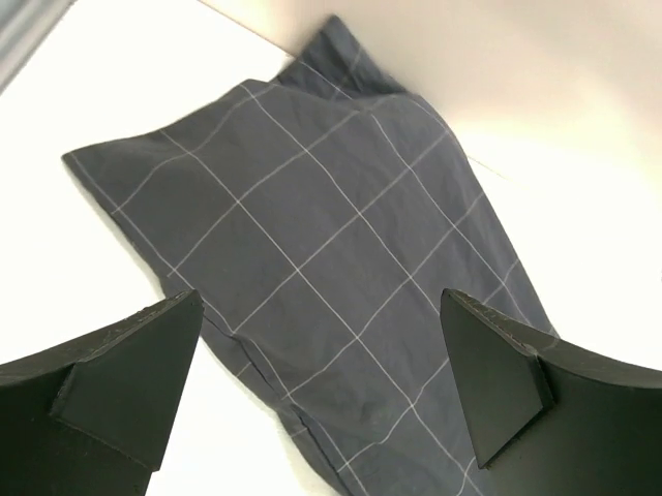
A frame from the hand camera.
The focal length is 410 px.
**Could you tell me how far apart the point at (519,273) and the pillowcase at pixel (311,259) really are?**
27.9 cm

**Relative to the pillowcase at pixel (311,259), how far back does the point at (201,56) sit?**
12.0 cm

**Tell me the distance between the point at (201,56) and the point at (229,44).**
4.7 cm

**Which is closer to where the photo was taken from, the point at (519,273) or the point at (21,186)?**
The point at (21,186)

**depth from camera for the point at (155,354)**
11.5 cm

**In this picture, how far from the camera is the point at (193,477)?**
39.6 cm

